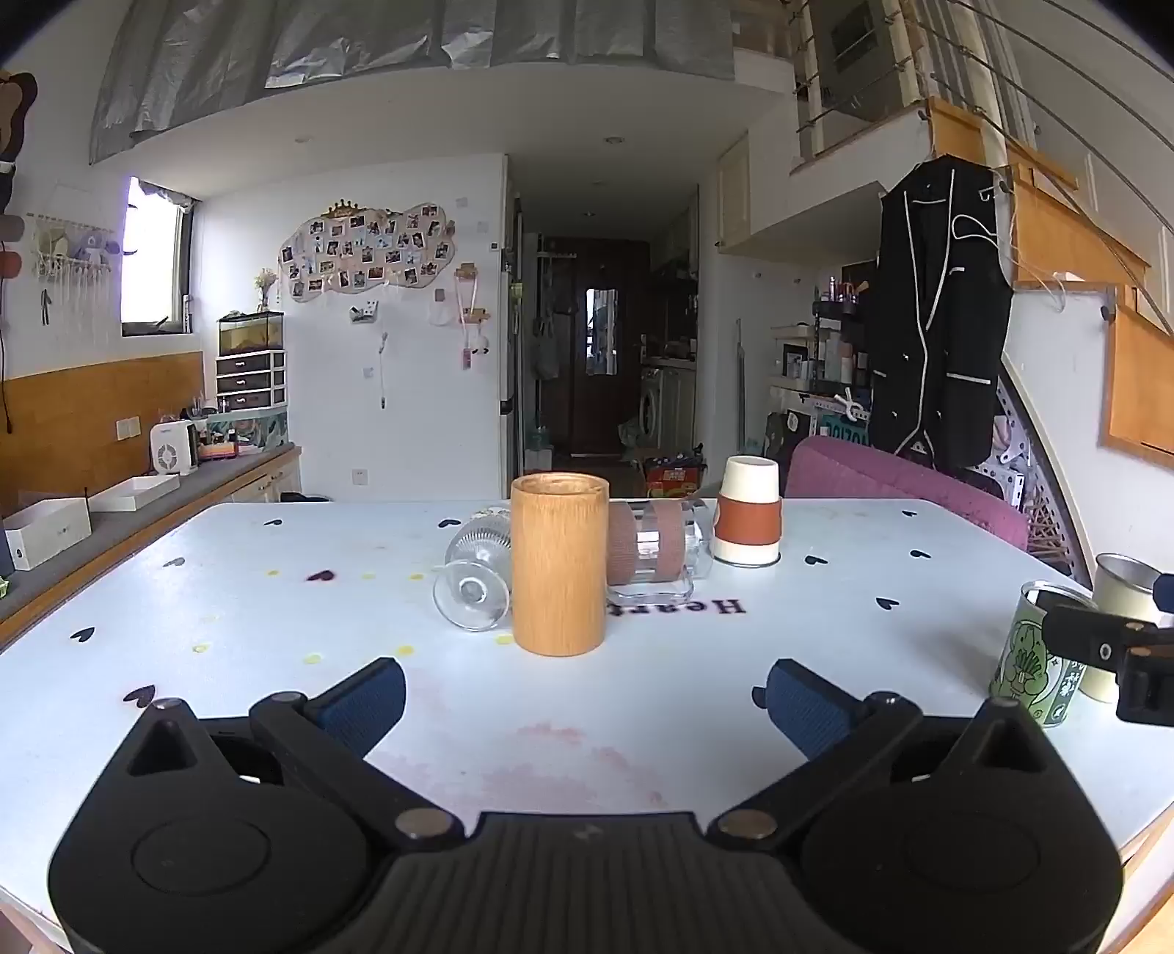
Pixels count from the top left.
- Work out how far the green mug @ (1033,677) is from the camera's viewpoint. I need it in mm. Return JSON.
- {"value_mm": 268}
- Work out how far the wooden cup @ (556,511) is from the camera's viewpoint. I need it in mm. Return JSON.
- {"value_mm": 354}
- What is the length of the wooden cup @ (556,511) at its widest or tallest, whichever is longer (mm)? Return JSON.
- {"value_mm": 131}
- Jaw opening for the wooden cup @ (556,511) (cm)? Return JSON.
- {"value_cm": 6.4}
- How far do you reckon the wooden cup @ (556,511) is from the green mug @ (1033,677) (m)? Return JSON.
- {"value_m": 0.350}
